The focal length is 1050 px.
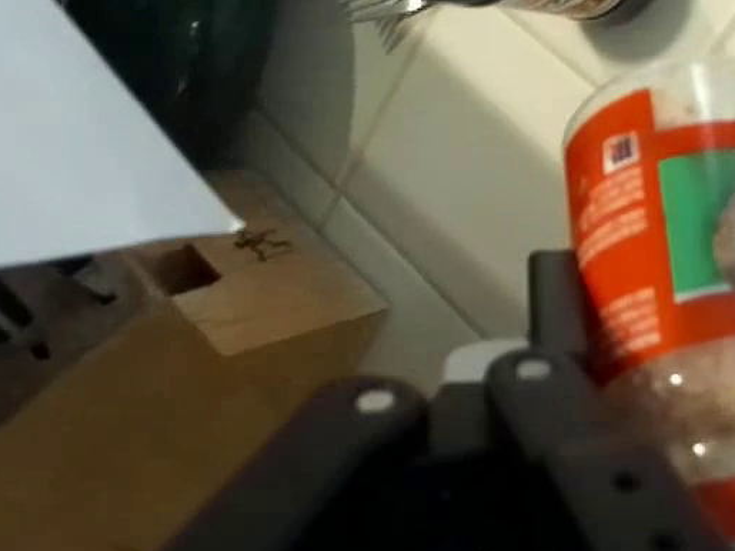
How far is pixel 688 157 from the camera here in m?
0.148

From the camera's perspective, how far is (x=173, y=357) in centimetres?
36.5

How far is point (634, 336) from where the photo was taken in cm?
14.2

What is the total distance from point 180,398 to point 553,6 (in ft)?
0.618

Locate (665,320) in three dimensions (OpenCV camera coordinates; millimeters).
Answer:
(41, 6, 140)

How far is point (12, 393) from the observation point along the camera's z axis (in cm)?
33.0

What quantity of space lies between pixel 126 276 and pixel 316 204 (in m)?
0.164

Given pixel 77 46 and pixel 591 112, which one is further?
pixel 77 46

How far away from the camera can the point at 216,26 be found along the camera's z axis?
459 millimetres

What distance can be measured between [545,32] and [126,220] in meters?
0.227

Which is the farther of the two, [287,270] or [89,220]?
[287,270]

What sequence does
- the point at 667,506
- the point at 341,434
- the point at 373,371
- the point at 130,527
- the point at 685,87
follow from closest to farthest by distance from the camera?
1. the point at 667,506
2. the point at 341,434
3. the point at 685,87
4. the point at 130,527
5. the point at 373,371

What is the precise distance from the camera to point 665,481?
0.096m

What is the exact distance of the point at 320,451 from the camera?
0.369ft

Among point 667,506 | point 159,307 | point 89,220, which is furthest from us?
point 159,307

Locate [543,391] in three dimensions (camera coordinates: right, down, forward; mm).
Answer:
(20, 14, 122)

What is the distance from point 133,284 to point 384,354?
15.8cm

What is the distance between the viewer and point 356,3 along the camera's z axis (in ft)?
1.488

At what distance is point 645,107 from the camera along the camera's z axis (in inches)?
6.13

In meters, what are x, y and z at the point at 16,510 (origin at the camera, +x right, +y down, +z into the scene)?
(-0.110, 0.074, 0.362)

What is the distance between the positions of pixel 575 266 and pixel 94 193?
0.108 metres

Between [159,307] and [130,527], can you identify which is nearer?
[159,307]

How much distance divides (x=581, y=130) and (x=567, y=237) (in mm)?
238
